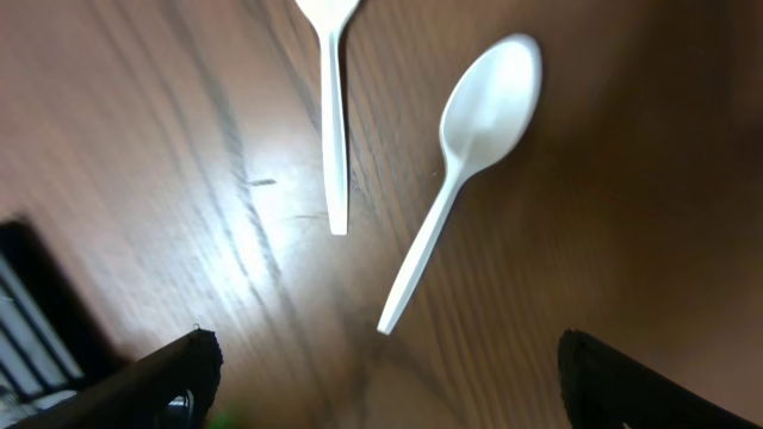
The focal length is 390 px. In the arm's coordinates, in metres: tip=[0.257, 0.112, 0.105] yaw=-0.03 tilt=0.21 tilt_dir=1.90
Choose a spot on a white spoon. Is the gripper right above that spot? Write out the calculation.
White spoon: at (494, 97)
Going straight down, the gripper lands at: (398, 220)
Error right in the picture ≈ 0.043 m
Error up in the picture ≈ 0.064 m
Picture right, in the arm's axes = (cos(yaw), sin(yaw)) = (cos(-0.03), sin(-0.03)) = (1.000, -0.030)
Picture up, in the arm's axes = (-sin(yaw), cos(yaw)) = (0.030, 1.000)
Move = error right × picture right + error up × picture up = 0.043 × (1.000, -0.030) + 0.064 × (0.030, 1.000) = (0.045, 0.063) m
New position = tip + move = (0.257, 0.112) + (0.045, 0.063) = (0.302, 0.175) m
Length of the move = √(0.045² + 0.063²) = 0.077 m
Lined up (within 0.02 m)? 0.077 ≥ 0.02, so no
